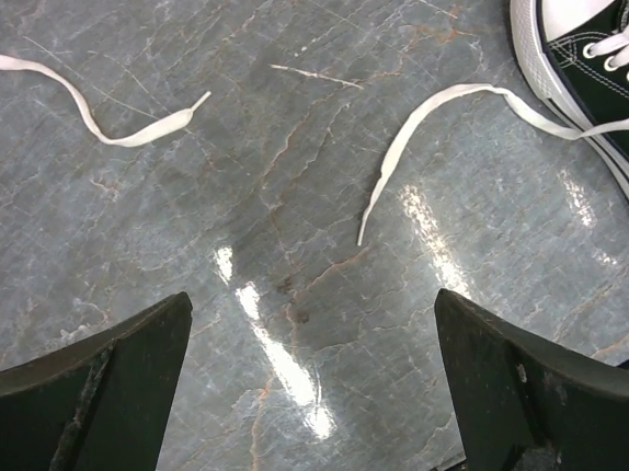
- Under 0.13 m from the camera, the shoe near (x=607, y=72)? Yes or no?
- No
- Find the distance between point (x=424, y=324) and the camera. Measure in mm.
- Approximately 328 mm
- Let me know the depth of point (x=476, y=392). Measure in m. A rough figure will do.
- Approximately 0.11 m
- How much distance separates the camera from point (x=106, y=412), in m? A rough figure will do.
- Approximately 0.09 m
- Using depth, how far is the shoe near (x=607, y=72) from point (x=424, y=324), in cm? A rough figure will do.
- Approximately 22 cm
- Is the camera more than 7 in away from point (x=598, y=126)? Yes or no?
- Yes
